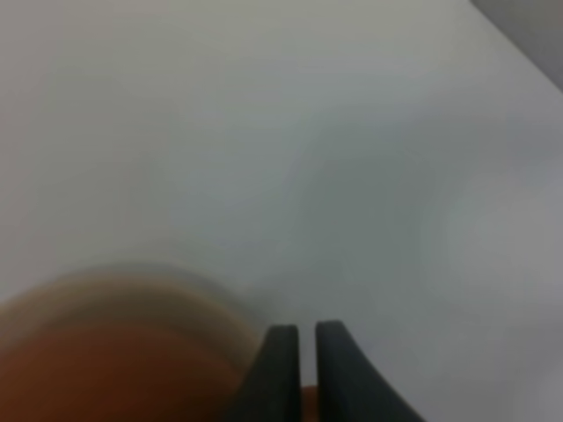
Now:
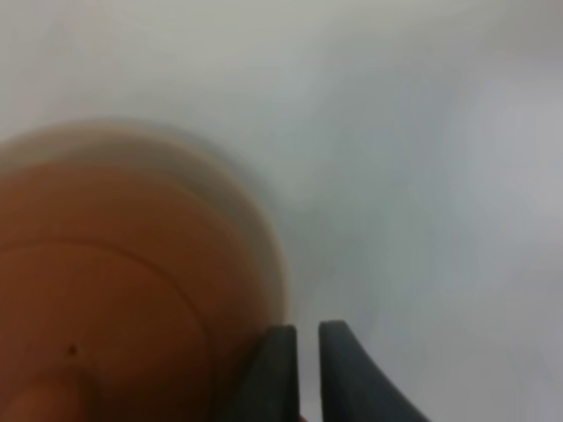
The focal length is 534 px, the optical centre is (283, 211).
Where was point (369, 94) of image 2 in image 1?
[407, 235]
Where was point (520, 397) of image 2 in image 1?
out of view
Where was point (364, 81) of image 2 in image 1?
[402, 223]
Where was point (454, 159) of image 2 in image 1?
[483, 300]
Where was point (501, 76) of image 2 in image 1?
[526, 226]
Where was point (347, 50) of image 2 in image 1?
[387, 194]
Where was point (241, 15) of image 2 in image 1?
[294, 158]
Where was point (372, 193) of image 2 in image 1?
[407, 330]
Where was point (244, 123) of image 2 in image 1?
[291, 255]
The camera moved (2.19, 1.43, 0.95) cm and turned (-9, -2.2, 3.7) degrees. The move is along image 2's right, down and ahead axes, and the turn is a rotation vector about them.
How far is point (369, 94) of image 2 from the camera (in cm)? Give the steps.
Match in image 1: (407, 235)
Lens distortion: small
Without the rotation = (407, 235) rotated by (9, 2.2, -3.7) degrees = (428, 142)
Shift in x = 428 - 369 = 59 px
Pixels from centre = 428 - 283 = 145 px
Depth = (focal length × move right - pixels from centre × move ahead) / shift = (534 × 2.19 - 145 × 0.95) / 59 = (1169.46 - 137.75) / 59 = 1031.71 / 59 = 17.5 cm
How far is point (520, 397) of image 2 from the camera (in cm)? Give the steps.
Match in image 1: out of view, so can't triangulate
Depth by eye ≈ 18.8 cm
